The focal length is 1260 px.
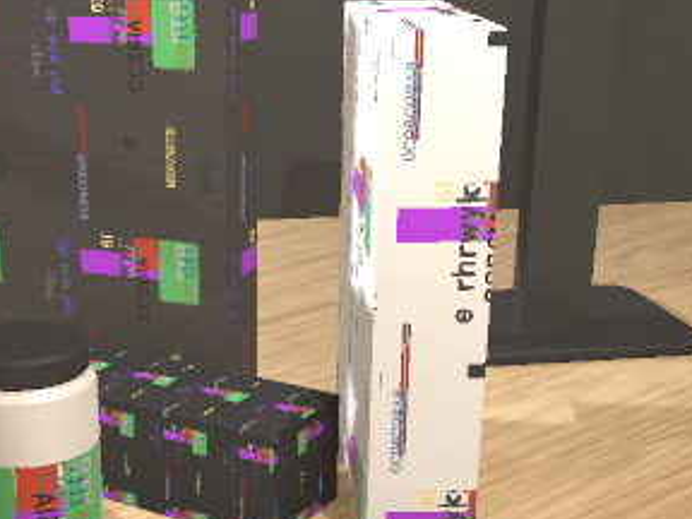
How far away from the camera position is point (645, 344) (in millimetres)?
1004

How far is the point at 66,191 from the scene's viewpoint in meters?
0.795

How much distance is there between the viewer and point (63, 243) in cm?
80.5

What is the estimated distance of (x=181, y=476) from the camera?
0.701 metres
